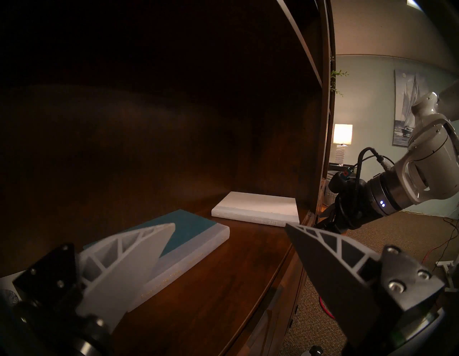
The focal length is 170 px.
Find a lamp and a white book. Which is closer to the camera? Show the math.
Lamp: pixel (343, 131), depth: about 239.7 cm
White book: pixel (243, 206), depth: about 52.0 cm
Comparison: 52.0 < 239.7
Answer: white book
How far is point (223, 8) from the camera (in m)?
0.174
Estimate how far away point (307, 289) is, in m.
1.101
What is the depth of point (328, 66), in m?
0.475
